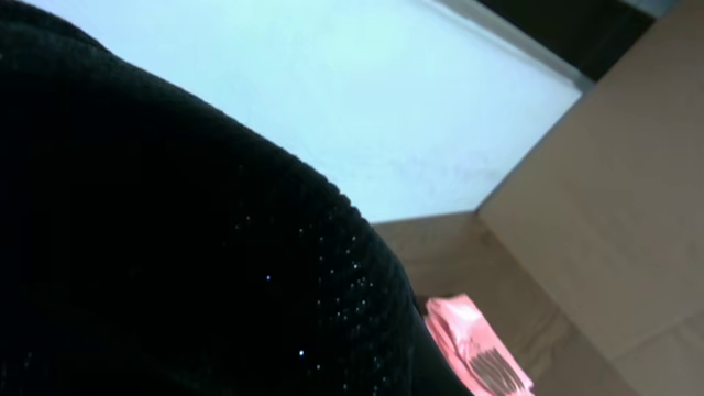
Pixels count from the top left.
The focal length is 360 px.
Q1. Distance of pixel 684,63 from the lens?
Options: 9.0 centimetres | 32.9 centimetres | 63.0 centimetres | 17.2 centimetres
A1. 63.0 centimetres

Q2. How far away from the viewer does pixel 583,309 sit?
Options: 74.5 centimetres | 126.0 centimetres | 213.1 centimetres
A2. 74.5 centimetres

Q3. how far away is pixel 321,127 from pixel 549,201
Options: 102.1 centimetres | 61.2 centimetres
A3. 61.2 centimetres

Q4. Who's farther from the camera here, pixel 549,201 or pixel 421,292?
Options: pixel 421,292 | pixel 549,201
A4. pixel 549,201

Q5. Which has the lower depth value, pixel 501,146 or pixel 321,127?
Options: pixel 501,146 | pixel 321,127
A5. pixel 321,127

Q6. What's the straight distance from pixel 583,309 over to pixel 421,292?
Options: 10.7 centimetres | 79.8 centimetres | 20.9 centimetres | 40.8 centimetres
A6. 40.8 centimetres

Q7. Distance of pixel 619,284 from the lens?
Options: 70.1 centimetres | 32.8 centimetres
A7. 70.1 centimetres

